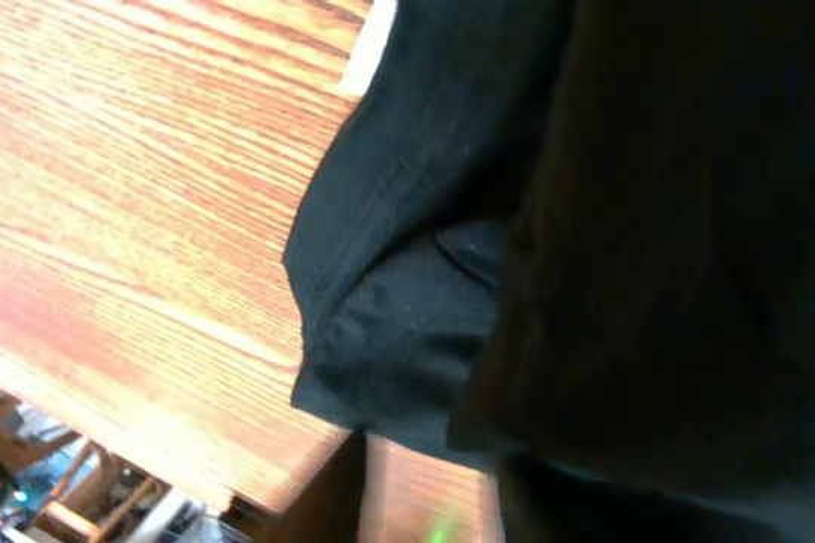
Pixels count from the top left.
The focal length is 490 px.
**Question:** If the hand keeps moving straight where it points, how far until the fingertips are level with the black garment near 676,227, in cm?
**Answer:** 3.7 cm.

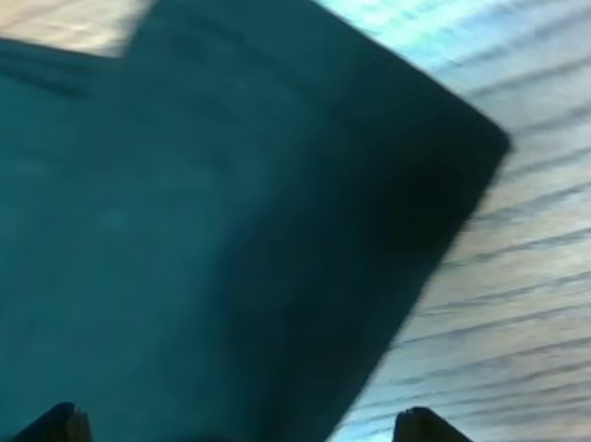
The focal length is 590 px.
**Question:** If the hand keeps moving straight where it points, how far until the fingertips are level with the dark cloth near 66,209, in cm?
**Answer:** 8.8 cm.

